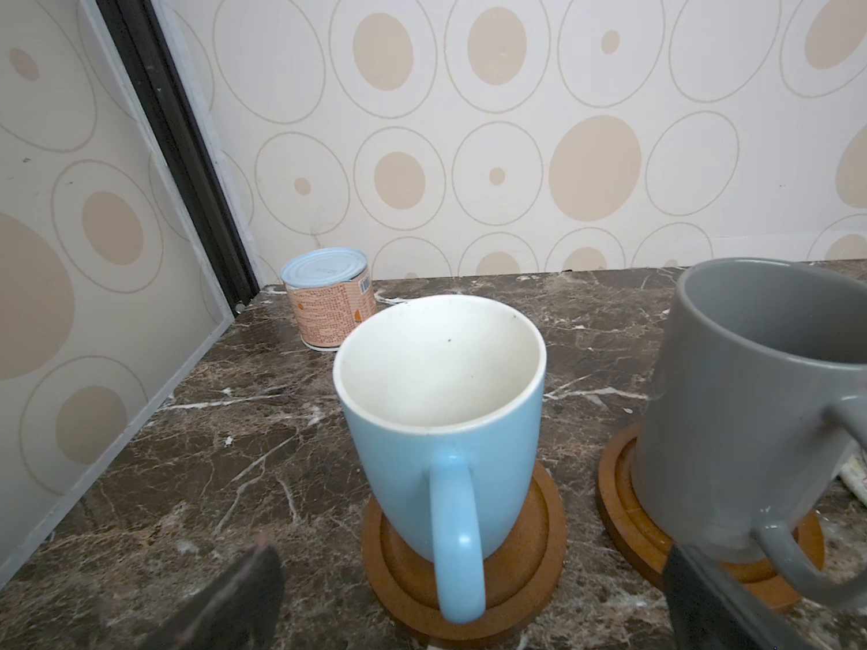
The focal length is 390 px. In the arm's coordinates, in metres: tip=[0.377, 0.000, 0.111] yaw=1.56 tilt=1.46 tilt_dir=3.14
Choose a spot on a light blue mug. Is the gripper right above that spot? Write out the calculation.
Light blue mug: at (439, 366)
Going straight down, the gripper lands at: (478, 608)
Error right in the image ≈ -0.019 m
Error up in the image ≈ 0.109 m
Image right, in the arm's axes = (cos(yaw), sin(yaw)) = (cos(1.56), sin(1.56)) = (0.011, 1.000)
Image up, in the arm's axes = (-sin(yaw), cos(yaw)) = (-1.000, 0.011)
Move = error right · image right + error up · image up = -0.019 · (0.011, 1.000) + 0.109 · (-1.000, 0.011) = (-0.109, -0.018) m
Goal = tip + move = (0.377, 0.000) + (-0.109, -0.018) = (0.268, -0.018) m
Length of the move = √((-0.109)² + (-0.018)²) = 0.110 m
Lined up (within 0.02 m)? 0.110 ≥ 0.02, so no
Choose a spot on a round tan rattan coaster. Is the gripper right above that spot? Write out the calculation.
Round tan rattan coaster: at (643, 544)
Going straight down, the gripper lands at: (478, 608)
Error right in the image ≈ 0.080 m
Error up in the image ≈ 0.060 m
Image right, in the arm's axes = (cos(yaw), sin(yaw)) = (cos(1.56), sin(1.56)) = (0.011, 1.000)
Image up, in the arm's axes = (-sin(yaw), cos(yaw)) = (-1.000, 0.011)
Move = error right · image right + error up · image up = 0.080 · (0.011, 1.000) + 0.060 · (-1.000, 0.011) = (-0.059, 0.081) m
Goal = tip + move = (0.377, 0.000) + (-0.059, 0.081) = (0.318, 0.081) m
Length of the move = √((-0.059)² + 0.081²) = 0.100 m
Lined up (within 0.02 m)? 0.100 ≥ 0.02, so no
